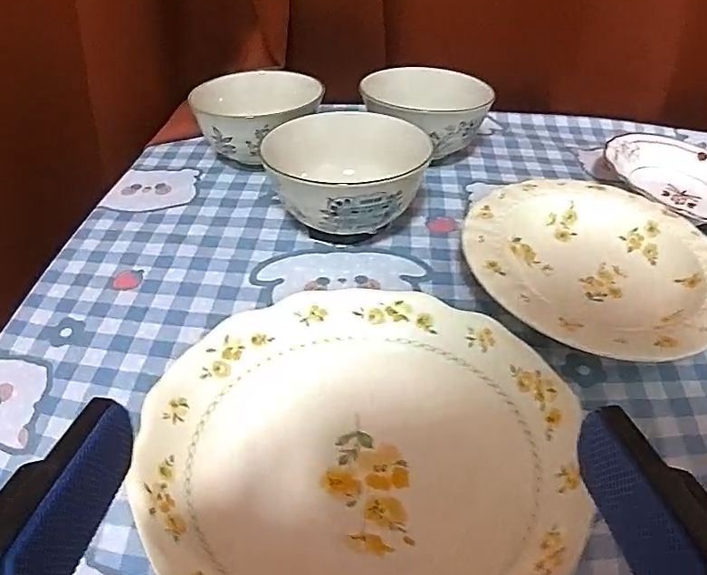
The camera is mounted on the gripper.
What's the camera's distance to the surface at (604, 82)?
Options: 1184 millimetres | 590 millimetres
590 millimetres
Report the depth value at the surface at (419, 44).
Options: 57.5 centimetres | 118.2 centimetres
57.5 centimetres
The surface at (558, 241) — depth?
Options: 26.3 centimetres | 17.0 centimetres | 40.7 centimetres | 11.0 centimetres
40.7 centimetres
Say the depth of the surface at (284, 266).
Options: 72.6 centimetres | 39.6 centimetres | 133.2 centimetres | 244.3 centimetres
39.6 centimetres
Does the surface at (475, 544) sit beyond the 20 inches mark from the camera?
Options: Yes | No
No
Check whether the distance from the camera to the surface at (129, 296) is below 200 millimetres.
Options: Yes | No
No
